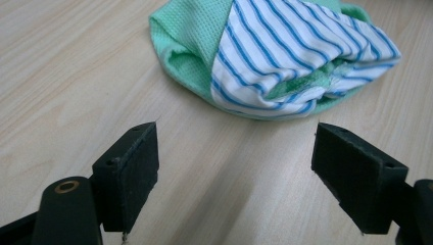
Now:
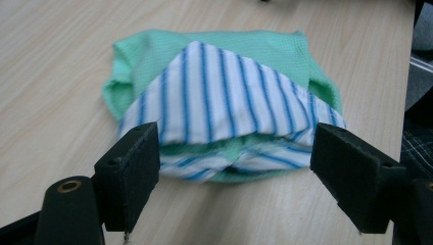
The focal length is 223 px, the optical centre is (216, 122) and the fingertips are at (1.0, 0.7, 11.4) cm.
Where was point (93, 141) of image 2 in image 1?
[148, 91]
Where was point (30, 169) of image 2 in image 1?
[85, 111]
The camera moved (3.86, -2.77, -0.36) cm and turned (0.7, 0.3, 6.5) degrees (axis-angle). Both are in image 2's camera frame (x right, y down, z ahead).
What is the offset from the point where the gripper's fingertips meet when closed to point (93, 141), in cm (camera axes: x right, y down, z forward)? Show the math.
In image 1: (148, 91)
Lens distortion: small
With the camera's turn undone = (148, 91) rotated by (-0.7, -0.3, -6.5) degrees = (144, 102)
Shift in x = 144 − 93 = 51 px
Pixels from centre = 144 − 216 = -72 px
Depth = (focal length × move right − pixels from centre × move ahead) / shift = (223 × 3.86 − (-72) × (-0.36)) / 51 = (860.78 − 25.92) / 51 = 834.86 / 51 = 16.4 cm
Right of the camera ≈ -9.2 cm
Down from the camera ≈ 1.4 cm
Offset = (right, down, depth) − fingertips = (-9.2, 1.4, 16.4) − (1.0, 0.7, 11.4) = (-10.2, 0.7, 5.0) cm
Would closing now pinch that exact spot? no
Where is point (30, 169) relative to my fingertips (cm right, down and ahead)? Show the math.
In image 1: (85, 111)
Lens distortion: small
With the camera's turn undone = (85, 111) rotated by (-0.7, -0.3, -6.5) degrees = (83, 129)
Shift in x = 83 − 30 = 53 px
Pixels from centre = 83 − 216 = -133 px
Depth = (focal length × move right − pixels from centre × move ahead) / shift = (223 × 3.86 − (-133) × (-0.36)) / 53 = (860.78 − 47.88) / 53 = 812.9 / 53 = 15.3 cm
Right of the camera ≈ -13.0 cm
Down from the camera ≈ 3.3 cm
Offset = (right, down, depth) − fingertips = (-13.0, 3.3, 15.3) − (1.0, 0.7, 11.4) = (-14.0, 2.6, 3.9) cm
Would closing now pinch that exact spot? no
